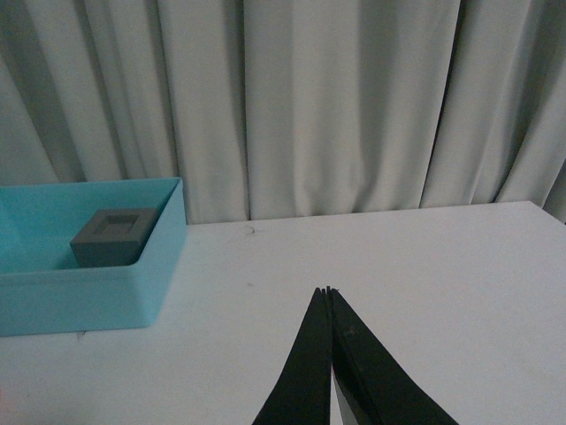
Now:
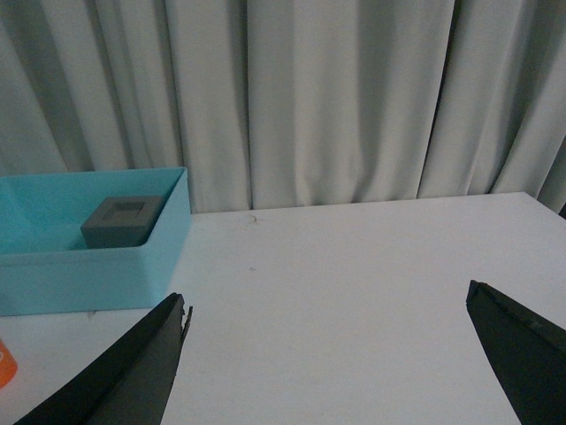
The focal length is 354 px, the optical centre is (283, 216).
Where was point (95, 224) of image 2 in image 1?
[85, 239]
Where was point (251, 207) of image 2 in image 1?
[249, 218]
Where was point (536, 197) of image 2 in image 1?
[542, 206]
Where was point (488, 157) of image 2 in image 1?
[493, 165]
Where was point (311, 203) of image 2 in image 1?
[311, 213]
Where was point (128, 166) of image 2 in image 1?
[121, 176]
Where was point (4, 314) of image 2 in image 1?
out of view
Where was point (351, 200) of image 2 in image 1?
[352, 210]
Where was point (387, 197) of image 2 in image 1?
[389, 207]
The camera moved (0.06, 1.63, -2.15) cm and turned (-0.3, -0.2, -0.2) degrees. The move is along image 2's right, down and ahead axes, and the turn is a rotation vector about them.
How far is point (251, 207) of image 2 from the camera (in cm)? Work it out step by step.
Match in image 1: (249, 218)
Lens distortion: small
With the camera's turn undone = (249, 218) rotated by (0.3, 0.2, 0.2) degrees = (250, 216)
Parallax in y = 216 - 207 = 9 px, too small to triangulate
Depth ≈ 68.5 cm
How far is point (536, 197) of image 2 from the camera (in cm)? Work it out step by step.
Match in image 1: (542, 206)
Lens distortion: small
With the camera's turn undone = (542, 206) rotated by (0.3, 0.2, 0.2) degrees = (544, 205)
Parallax in x = 544 - 536 = 8 px, too small to triangulate
Depth ≈ 71.7 cm
